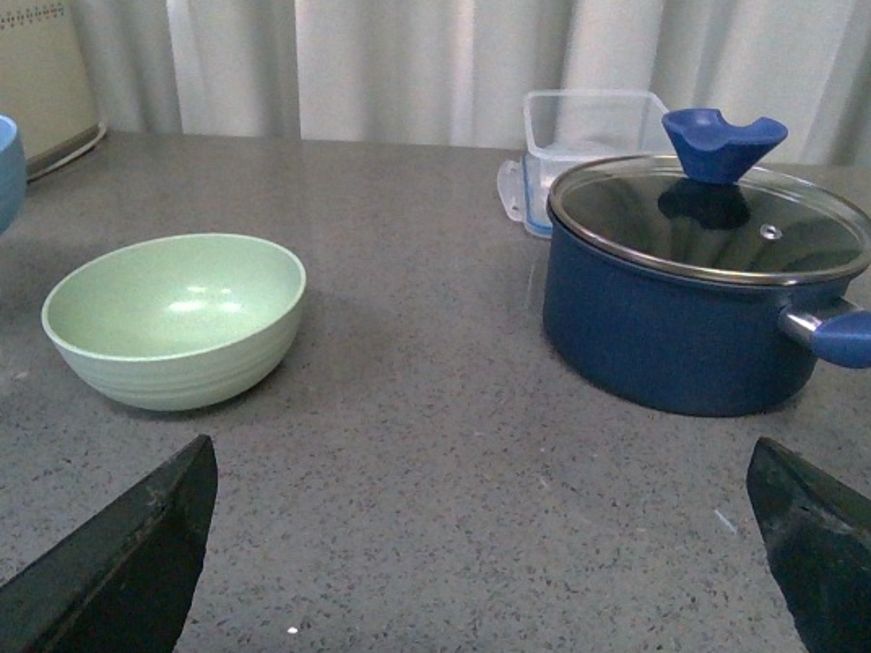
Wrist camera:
Q: Is the green bowl at (176, 324) past the 0.18 m mark from the gripper's fingertips when measured in a straight line?
A: Yes.
Q: moving the dark blue saucepan right: does that increase its distance from the gripper?
A: Yes.
